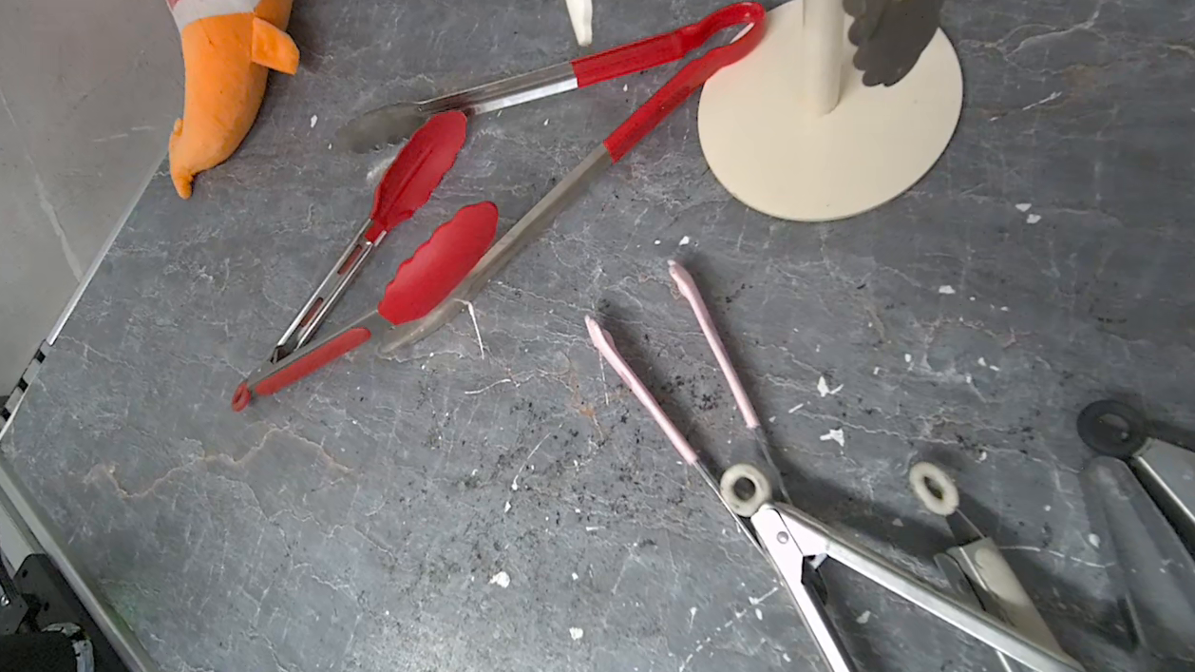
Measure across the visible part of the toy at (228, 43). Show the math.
True size ≈ 8.4 cm
Edge pixels: (181, 45), (292, 41)
Apparent size = √((292 − 181)² + (45 − 41)²) = 111 px
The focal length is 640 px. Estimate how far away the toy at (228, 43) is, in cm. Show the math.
Distance from the camera = focal length × true size / apparent size = 640 × 8.4 / 111 = 48.4 cm
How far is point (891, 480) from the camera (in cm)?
31.3
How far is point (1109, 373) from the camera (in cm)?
29.3
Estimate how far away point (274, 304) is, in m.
0.491
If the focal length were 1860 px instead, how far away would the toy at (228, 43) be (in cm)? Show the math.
Distance from the camera = focal length × true size / apparent size = 1860 × 8.4 / 111 = 140.8 cm
